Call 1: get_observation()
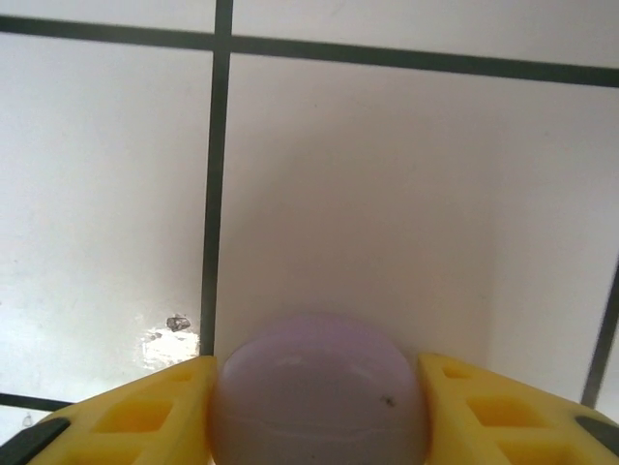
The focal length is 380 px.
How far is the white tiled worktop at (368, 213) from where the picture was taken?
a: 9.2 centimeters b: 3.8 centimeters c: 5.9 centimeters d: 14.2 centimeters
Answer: a: 9.2 centimeters
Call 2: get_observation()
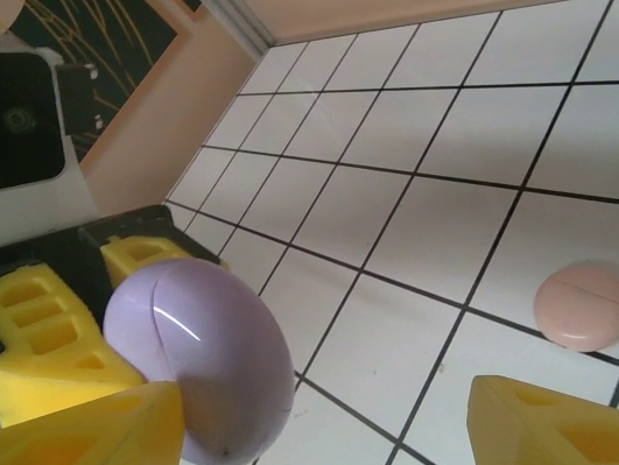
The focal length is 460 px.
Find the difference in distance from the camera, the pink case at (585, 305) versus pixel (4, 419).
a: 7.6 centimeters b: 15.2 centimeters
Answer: b: 15.2 centimeters
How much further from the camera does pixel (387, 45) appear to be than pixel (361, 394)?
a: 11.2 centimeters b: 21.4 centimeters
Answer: b: 21.4 centimeters
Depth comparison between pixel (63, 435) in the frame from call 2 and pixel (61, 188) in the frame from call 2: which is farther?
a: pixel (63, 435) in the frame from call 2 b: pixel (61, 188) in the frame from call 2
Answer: b: pixel (61, 188) in the frame from call 2
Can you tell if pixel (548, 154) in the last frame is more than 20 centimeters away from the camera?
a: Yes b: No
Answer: a: Yes
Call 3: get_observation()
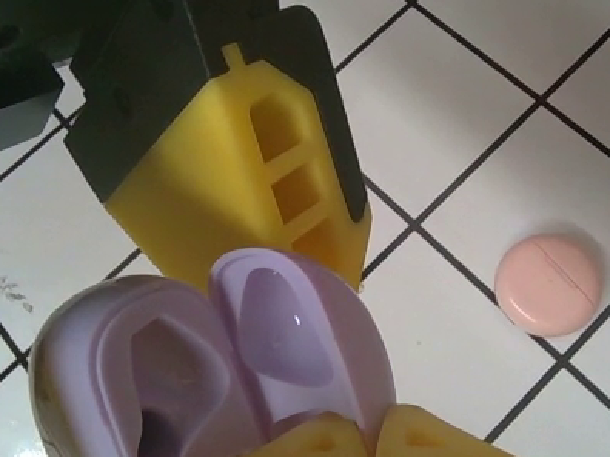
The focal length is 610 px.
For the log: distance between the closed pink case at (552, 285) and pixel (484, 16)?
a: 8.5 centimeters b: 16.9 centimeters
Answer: b: 16.9 centimeters
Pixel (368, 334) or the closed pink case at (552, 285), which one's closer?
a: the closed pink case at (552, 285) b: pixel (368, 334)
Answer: b: pixel (368, 334)
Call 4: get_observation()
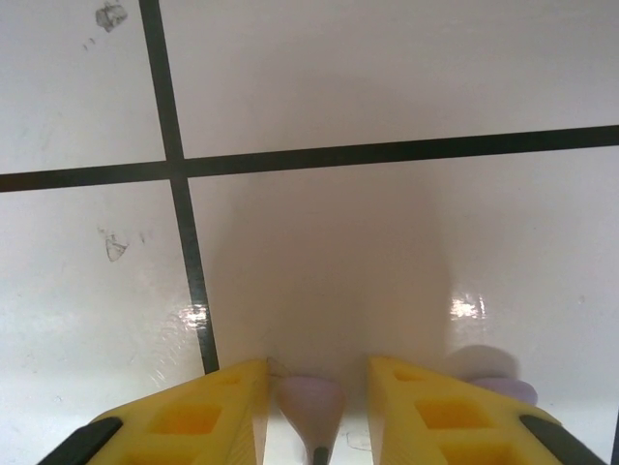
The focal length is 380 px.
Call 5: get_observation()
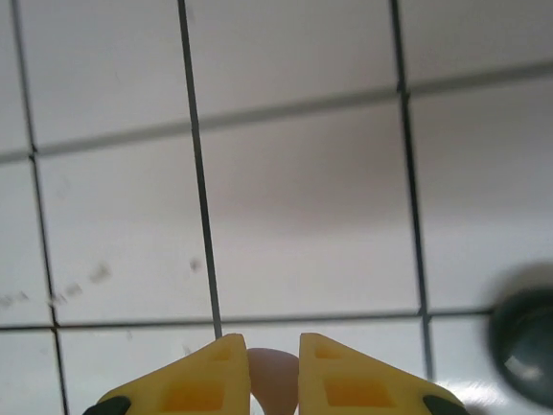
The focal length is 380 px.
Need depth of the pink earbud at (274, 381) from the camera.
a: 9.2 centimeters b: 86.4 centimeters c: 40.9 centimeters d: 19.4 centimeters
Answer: a: 9.2 centimeters
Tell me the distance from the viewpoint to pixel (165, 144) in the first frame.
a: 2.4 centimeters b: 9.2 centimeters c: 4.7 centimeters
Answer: b: 9.2 centimeters
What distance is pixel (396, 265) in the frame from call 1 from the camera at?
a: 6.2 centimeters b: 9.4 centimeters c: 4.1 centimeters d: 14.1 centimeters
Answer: b: 9.4 centimeters
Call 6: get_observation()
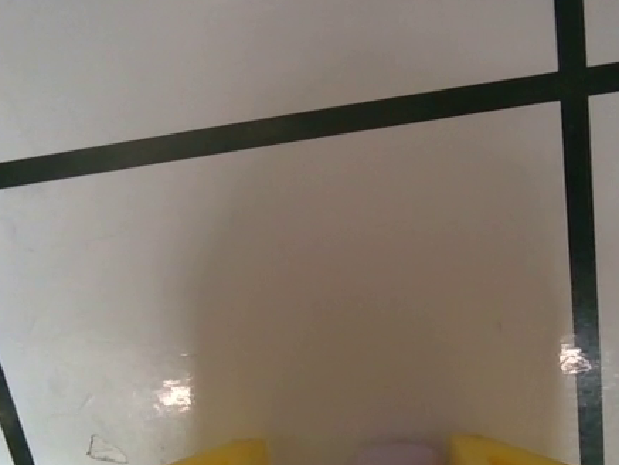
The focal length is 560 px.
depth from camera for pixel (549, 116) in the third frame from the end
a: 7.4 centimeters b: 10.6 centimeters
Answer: a: 7.4 centimeters
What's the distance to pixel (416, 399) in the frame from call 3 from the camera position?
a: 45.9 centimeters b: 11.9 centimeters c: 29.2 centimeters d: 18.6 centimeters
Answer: c: 29.2 centimeters
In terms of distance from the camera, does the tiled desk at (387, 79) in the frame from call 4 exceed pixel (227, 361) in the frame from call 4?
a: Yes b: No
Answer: b: No
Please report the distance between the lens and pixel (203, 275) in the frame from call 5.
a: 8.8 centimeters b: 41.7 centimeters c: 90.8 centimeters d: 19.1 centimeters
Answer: d: 19.1 centimeters
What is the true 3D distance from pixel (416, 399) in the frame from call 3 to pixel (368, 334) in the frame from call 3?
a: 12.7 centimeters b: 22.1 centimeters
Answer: b: 22.1 centimeters
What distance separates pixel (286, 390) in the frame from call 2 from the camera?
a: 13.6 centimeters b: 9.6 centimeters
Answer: b: 9.6 centimeters
